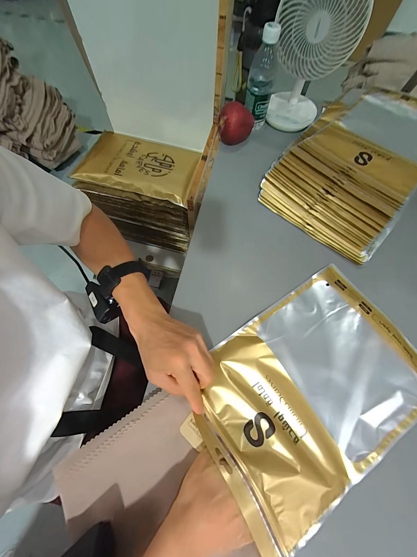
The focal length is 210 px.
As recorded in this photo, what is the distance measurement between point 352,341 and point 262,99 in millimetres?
544

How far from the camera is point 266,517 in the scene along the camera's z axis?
0.790ft

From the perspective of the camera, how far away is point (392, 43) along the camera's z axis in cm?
85.5

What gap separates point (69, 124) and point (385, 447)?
70.73 inches

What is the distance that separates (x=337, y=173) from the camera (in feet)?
1.432

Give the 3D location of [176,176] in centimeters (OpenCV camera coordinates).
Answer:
(-9.4, -29.4, 61.0)

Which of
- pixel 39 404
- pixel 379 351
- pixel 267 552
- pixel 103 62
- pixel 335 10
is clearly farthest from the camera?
pixel 103 62

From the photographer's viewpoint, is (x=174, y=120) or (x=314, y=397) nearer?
(x=314, y=397)

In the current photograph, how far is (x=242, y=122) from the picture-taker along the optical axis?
466 mm

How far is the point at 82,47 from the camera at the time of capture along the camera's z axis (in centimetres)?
51.2

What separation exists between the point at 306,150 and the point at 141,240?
1.950 ft

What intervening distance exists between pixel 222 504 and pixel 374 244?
47.5 cm

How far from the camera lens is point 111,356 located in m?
0.407

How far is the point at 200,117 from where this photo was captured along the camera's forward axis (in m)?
0.572

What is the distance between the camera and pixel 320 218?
423 mm

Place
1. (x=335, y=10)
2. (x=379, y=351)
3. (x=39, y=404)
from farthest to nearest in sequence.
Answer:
(x=335, y=10) > (x=379, y=351) > (x=39, y=404)

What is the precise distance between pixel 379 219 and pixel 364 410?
13.03 inches

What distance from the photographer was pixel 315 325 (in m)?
0.357

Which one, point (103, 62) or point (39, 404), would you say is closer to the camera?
point (39, 404)

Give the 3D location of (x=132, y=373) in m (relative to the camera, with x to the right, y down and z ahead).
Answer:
(-0.145, 0.181, 0.401)

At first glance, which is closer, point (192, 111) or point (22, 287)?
point (22, 287)

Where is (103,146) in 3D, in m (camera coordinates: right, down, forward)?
(-0.309, -0.387, 0.619)

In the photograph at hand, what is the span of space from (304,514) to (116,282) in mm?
376
